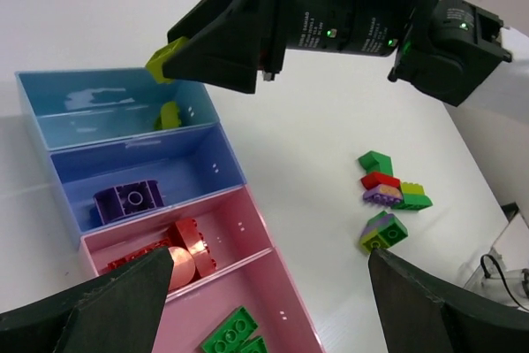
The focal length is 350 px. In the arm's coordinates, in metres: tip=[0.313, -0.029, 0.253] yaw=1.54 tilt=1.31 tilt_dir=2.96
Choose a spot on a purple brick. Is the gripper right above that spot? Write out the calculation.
Purple brick: pixel (118, 203)
Spot straight below the gripper: (156, 316)
Gap right in the image ~ -0.055 m
Gap up in the image ~ 0.093 m
Image right, in the arm's axes = (cos(yaw), sin(yaw)) = (cos(1.54), sin(1.54)) = (0.031, 1.000)
Image up, in the arm's axes = (-sin(yaw), cos(yaw)) = (-1.000, 0.031)
Move = gap right * image right + gap up * image up = -0.055 * (0.031, 1.000) + 0.093 * (-1.000, 0.031) = (-0.095, -0.052) m
New position = tip + move = (0.313, -0.029) + (-0.095, -0.052) = (0.218, -0.081) m
Length of the move = sqrt((-0.095)**2 + (-0.052)**2) = 0.108 m
Lined up (within 0.02 m)? 0.108 >= 0.02, so no
